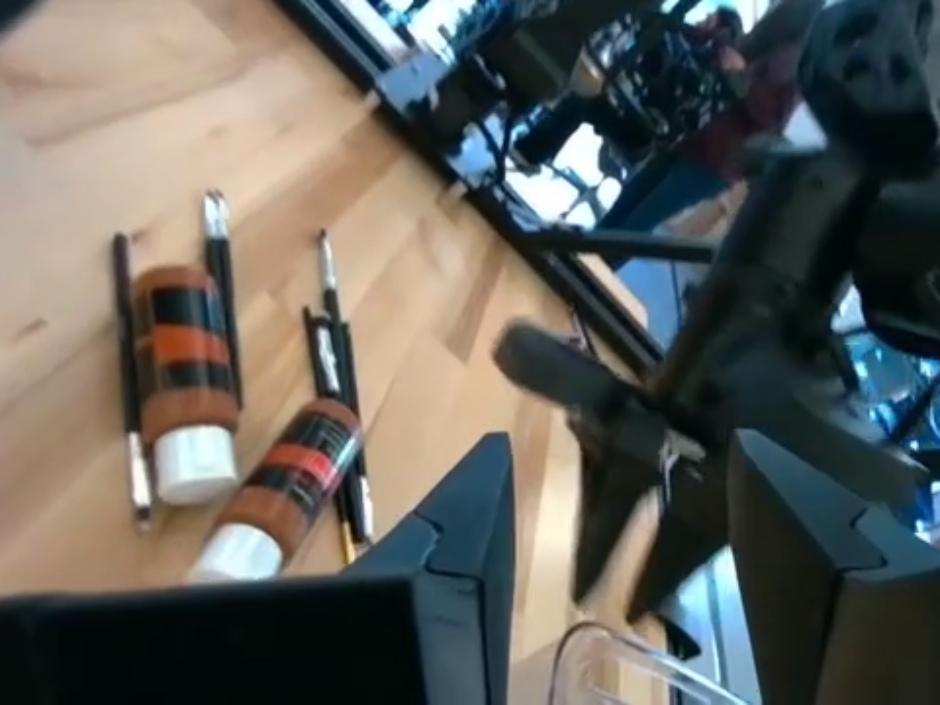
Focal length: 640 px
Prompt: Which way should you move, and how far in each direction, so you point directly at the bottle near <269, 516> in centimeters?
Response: left by 12.3 cm, down by 8.6 cm

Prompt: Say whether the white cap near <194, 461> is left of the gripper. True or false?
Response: true

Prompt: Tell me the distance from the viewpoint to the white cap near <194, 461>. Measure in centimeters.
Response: about 23.7 cm

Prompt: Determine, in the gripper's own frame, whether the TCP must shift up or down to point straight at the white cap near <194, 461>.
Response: down

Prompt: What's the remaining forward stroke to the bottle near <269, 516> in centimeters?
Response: about 11.2 cm

